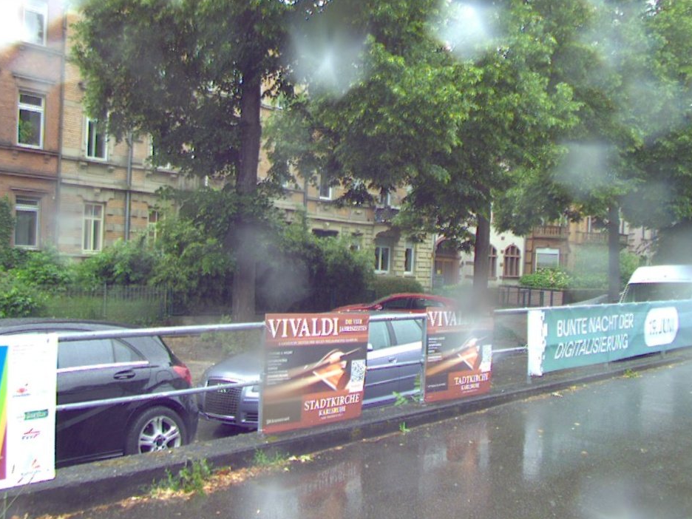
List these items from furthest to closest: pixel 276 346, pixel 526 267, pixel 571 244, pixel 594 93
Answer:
pixel 571 244 → pixel 526 267 → pixel 594 93 → pixel 276 346

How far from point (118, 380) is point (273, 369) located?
1.87 metres

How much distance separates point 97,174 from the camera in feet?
90.4

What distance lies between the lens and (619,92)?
2306 centimetres

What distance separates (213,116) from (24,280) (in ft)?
33.5

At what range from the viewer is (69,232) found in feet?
87.5

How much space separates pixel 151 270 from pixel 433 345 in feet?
56.0

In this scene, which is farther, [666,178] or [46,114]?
[666,178]

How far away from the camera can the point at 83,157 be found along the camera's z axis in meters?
26.9

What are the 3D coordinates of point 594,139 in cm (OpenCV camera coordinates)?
(711, -335, 2261)

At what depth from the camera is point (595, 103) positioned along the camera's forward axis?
845 inches

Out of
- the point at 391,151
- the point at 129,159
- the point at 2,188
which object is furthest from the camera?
the point at 129,159

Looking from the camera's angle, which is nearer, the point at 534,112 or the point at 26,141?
the point at 534,112

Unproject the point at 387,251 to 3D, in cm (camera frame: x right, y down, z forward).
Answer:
(228, -43, 4307)

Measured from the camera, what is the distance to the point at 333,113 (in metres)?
12.6

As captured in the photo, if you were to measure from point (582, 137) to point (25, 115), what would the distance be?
793 inches

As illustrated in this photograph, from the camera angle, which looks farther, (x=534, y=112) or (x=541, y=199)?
(x=541, y=199)

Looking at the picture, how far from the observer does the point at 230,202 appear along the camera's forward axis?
1444cm

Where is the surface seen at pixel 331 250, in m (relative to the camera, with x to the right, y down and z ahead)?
(-0.61, -0.30, 27.40)

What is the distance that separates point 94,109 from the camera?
1633cm

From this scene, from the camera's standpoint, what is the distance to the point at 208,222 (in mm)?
15677

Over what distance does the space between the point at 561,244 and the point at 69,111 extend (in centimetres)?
3849

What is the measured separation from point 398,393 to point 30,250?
19978 mm
